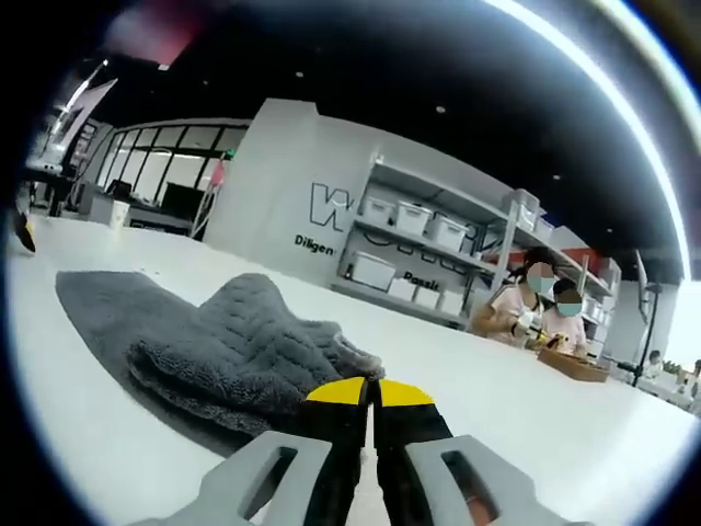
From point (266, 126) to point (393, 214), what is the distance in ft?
6.601

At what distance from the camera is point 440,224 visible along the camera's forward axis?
1.982 metres

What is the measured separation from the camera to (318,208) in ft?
8.391

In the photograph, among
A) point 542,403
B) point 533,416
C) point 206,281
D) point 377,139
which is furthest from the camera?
point 377,139

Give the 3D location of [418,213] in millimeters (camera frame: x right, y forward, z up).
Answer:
(479, 1935, 519)

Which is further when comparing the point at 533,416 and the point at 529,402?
the point at 529,402

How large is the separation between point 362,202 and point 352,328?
2094 mm

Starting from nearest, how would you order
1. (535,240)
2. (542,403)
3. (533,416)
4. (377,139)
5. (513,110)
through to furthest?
1. (533,416)
2. (542,403)
3. (513,110)
4. (535,240)
5. (377,139)

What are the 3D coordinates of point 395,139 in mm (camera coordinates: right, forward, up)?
(402, 2552, 1670)

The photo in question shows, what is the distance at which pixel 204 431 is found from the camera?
8.7cm

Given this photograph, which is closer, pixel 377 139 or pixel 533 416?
pixel 533 416

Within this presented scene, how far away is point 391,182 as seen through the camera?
2343 mm

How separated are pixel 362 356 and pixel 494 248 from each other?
3056 millimetres

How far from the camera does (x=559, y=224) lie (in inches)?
113.67

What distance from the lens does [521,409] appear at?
25.5 cm

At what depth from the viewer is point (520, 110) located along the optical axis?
144.7 centimetres

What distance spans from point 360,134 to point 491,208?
5.816 feet

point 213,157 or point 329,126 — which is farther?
point 213,157

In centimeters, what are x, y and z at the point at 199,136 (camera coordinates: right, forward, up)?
(-297.5, 286.5, 247.8)

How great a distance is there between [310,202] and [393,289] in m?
1.378

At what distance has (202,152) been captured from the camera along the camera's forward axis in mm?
2897

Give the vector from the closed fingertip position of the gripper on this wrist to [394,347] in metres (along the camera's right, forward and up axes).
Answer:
(0.048, 0.302, -0.089)

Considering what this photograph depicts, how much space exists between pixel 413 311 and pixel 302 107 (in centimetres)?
290.9

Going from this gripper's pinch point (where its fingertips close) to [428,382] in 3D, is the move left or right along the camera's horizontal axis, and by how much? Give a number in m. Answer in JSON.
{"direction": "right", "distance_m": 0.084}

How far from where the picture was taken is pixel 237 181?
93.04 inches

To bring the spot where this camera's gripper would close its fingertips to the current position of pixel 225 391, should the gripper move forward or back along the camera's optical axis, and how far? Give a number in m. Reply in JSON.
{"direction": "back", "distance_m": 0.027}

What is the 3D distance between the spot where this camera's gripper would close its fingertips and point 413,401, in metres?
0.041
